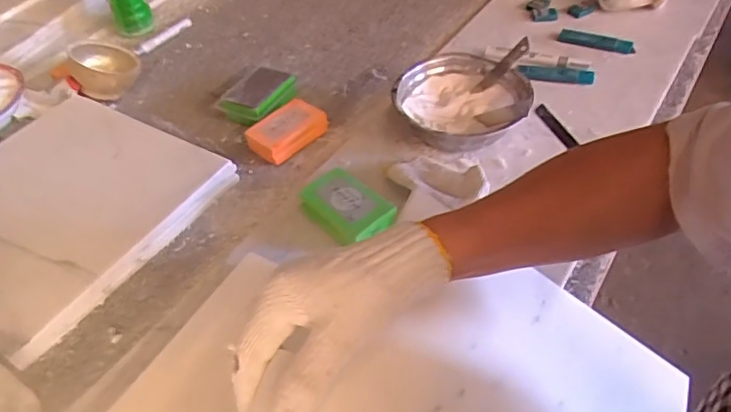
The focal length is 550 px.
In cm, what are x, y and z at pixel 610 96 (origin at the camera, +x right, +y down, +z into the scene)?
(32.0, -14.4, 72.7)

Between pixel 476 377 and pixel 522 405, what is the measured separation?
4.4 cm

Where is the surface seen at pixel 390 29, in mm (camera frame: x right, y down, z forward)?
(39, -283, 881)

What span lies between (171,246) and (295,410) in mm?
361

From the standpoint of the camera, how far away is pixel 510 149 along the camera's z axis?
26.10 inches

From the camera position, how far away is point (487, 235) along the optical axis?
343mm

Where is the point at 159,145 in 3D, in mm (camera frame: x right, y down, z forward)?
(-258, -75, 670)

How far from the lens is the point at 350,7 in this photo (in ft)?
3.165

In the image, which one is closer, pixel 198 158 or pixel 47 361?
pixel 47 361

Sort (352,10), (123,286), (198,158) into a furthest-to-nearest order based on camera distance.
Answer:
(352,10), (198,158), (123,286)

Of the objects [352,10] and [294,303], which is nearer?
[294,303]

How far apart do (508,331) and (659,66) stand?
20.61 inches

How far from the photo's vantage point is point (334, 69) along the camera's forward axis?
808 millimetres

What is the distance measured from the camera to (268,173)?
673 millimetres

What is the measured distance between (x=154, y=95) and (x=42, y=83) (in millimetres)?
205

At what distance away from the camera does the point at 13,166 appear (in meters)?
0.669

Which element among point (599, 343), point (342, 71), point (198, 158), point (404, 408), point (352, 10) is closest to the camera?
point (404, 408)

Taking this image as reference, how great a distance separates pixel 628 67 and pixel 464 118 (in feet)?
0.888

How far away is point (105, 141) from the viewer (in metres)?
0.684

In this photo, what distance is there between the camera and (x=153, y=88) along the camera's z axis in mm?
810

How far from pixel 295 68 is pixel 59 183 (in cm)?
35.3

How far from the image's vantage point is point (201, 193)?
62.1 cm

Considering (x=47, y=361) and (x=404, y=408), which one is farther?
(x=47, y=361)
